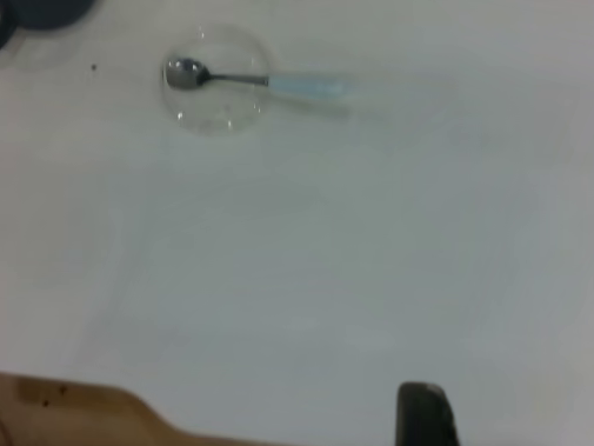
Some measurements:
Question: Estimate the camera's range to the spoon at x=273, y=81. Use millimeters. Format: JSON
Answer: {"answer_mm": 549}

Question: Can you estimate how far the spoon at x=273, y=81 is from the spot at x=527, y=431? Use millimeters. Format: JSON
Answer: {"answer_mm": 308}

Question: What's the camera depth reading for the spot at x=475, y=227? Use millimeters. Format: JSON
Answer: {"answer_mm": 510}

